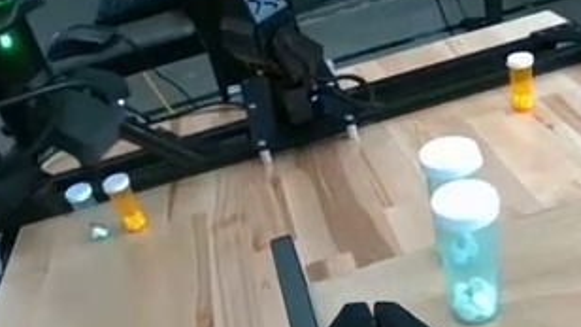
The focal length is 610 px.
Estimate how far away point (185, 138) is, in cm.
76.1
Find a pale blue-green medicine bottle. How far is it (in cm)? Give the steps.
Location: (466, 203)
Edge pixels: (439, 252), (498, 251)
Apparent size = √((498 − 439)² + (252 − 251)²) = 59 px
Real size ≈ 2.3 cm
Distance from the camera = focal length × real size / apparent size = 610 × 2.3 / 59 = 23.8 cm
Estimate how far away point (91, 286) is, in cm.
60.2
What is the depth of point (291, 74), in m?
0.694
